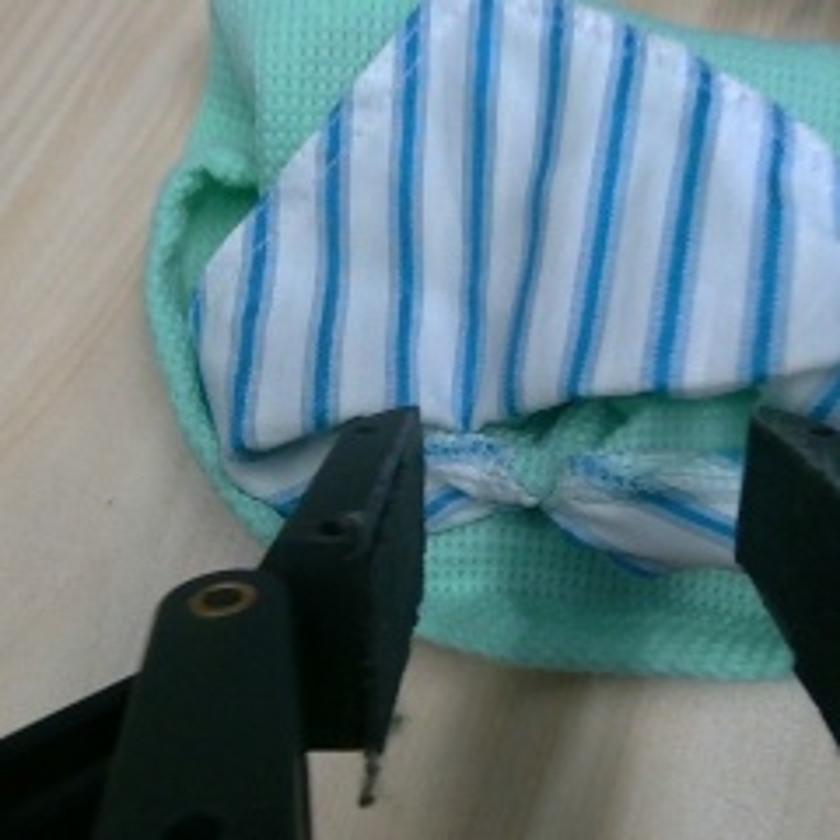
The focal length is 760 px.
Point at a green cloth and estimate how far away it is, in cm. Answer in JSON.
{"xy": [537, 603], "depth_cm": 13.8}
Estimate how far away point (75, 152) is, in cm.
16.5
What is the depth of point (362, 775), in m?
0.13
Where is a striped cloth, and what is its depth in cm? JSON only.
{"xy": [561, 229], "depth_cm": 12.9}
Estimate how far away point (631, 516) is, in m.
0.13
